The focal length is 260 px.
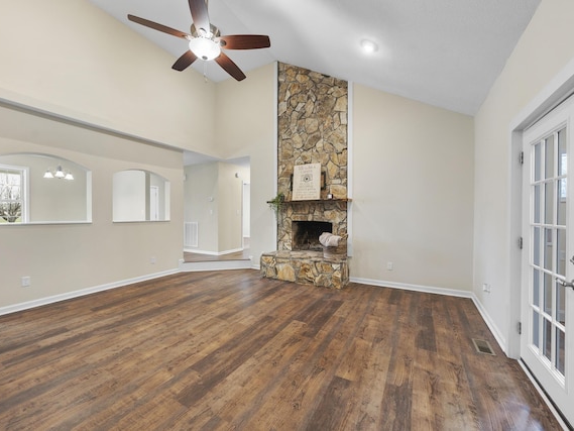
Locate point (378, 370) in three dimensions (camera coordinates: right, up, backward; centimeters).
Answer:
(72, -123, -205)

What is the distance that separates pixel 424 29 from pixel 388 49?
62cm

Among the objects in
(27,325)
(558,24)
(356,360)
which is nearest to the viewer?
(558,24)

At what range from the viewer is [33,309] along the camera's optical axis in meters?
3.14

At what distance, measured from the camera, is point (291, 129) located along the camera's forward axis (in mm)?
5263

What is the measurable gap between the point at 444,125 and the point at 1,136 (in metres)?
5.97

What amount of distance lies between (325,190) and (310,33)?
8.15 ft

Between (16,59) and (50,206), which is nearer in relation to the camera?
(16,59)

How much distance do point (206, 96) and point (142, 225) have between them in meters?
3.29

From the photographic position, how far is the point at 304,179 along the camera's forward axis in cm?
502

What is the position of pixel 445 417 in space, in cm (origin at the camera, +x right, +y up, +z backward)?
(96, -123, -160)

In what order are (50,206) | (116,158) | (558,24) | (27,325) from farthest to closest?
1. (50,206)
2. (116,158)
3. (27,325)
4. (558,24)

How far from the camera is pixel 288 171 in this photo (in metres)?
5.29

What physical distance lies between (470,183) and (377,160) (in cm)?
136

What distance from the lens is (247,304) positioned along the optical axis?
3.46 metres

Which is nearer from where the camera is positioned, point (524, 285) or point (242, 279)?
point (524, 285)

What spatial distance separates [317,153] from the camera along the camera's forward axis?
16.4ft

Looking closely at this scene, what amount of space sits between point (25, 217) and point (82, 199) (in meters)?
1.22

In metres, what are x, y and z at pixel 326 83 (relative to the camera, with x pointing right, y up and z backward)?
(0.74, 2.53, -4.92)

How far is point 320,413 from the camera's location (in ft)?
5.24

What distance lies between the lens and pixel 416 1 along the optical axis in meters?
2.12

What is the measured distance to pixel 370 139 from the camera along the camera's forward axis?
4.53 meters

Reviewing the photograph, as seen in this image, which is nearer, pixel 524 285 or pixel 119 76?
pixel 524 285
